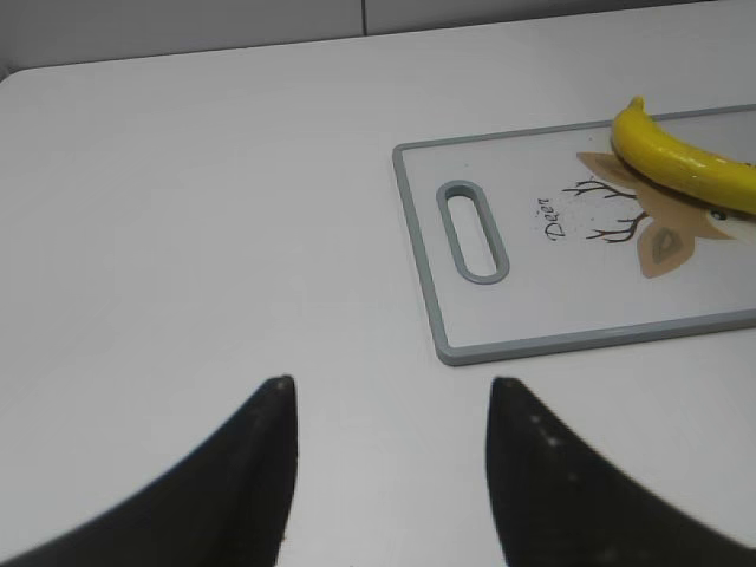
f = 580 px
how much distance between gripper fingers and the banana near (723, 182)
[inches] A rough figure will do. Don't use digits. Sixteen inches
